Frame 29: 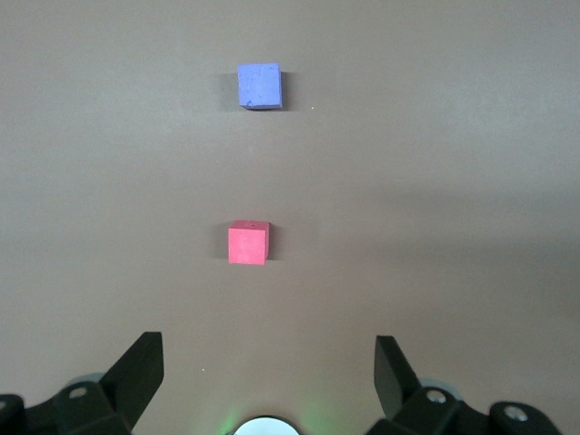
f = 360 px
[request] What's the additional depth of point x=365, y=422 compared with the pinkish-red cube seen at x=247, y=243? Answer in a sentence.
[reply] Seen from the camera, point x=365, y=422 lies further off than the pinkish-red cube seen at x=247, y=243 by about 0.129 m.
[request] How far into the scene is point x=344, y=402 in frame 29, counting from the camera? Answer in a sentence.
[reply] The camera is separated from point x=344, y=402 in frame 29 by 0.705 m.
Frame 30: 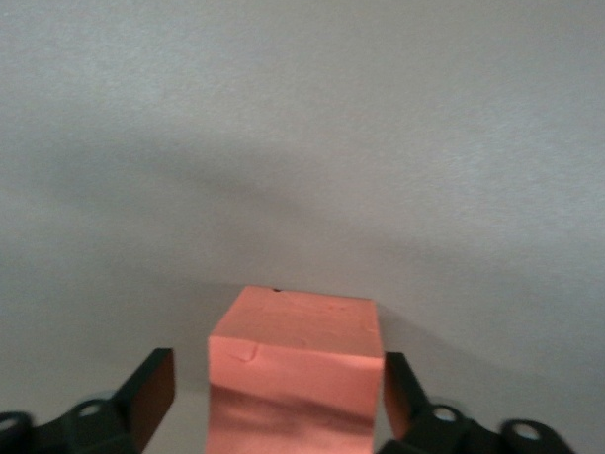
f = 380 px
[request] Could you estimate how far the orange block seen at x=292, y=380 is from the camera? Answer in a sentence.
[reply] The orange block seen at x=292, y=380 is at a depth of 0.130 m.
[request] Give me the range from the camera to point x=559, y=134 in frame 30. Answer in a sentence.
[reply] The estimated depth of point x=559, y=134 in frame 30 from the camera is 0.161 m.
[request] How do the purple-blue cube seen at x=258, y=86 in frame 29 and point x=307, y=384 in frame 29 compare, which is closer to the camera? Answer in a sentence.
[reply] Between the purple-blue cube seen at x=258, y=86 in frame 29 and point x=307, y=384 in frame 29, the one closer to the camera is the purple-blue cube seen at x=258, y=86 in frame 29.
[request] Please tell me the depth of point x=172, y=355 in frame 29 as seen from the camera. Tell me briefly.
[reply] Point x=172, y=355 in frame 29 sits 0.697 m from the camera.
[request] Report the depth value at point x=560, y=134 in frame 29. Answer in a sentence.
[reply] Measured from the camera, point x=560, y=134 in frame 29 is 0.588 m away.
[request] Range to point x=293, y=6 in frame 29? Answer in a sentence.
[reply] The range from the camera to point x=293, y=6 in frame 29 is 0.564 m.
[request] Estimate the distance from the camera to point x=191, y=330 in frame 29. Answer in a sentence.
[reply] The camera is separated from point x=191, y=330 in frame 29 by 0.685 m.
